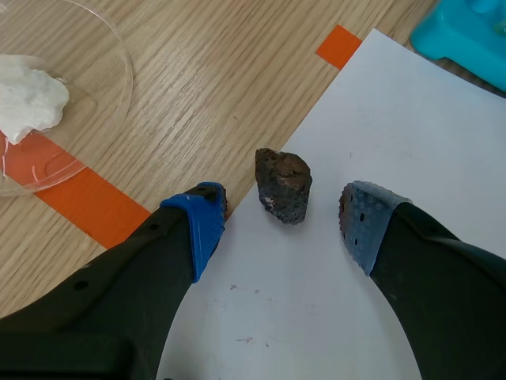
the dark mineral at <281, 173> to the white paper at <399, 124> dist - 6.4 cm.
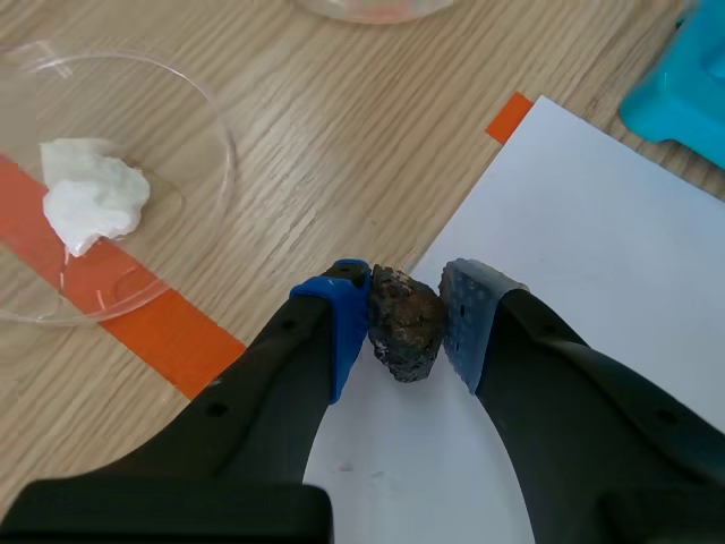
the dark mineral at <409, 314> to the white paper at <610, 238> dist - 6.5 cm.
